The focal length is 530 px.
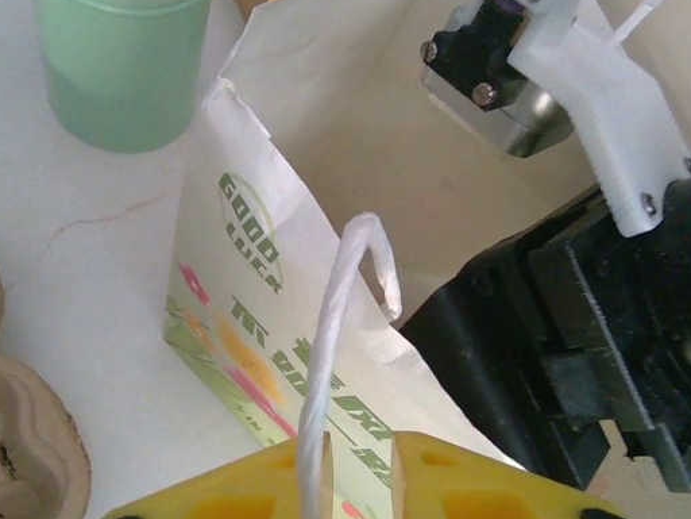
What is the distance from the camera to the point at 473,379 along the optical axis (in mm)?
132

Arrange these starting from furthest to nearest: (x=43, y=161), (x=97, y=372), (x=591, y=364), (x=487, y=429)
(x=43, y=161), (x=97, y=372), (x=487, y=429), (x=591, y=364)

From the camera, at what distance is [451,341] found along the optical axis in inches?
5.23

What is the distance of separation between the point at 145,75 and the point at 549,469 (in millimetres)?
313

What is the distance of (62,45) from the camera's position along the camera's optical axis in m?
0.309

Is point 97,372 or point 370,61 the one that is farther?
point 97,372

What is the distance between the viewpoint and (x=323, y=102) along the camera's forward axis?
228mm

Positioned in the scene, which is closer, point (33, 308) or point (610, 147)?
point (610, 147)

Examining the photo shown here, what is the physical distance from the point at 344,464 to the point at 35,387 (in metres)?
0.154

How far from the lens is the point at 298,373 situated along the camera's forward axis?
19.4 centimetres

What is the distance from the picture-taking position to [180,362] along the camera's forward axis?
35.4cm

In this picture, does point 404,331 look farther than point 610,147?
Yes

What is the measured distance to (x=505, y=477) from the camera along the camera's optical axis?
0.072m

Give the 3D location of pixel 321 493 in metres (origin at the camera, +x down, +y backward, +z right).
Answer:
(0.033, -0.075, -0.003)

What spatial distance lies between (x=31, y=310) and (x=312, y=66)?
0.831 feet

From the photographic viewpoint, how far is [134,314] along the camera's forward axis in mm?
356

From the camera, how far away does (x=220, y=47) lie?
1.527 ft

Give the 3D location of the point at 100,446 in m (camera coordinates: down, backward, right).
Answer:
(0.113, -0.319, -0.148)

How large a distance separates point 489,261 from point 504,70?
49mm

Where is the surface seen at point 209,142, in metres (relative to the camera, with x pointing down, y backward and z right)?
(-0.031, -0.142, -0.036)

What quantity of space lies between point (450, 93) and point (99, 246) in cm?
29.9

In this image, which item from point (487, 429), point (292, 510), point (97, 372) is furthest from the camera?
point (97, 372)

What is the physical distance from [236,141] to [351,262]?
0.247ft
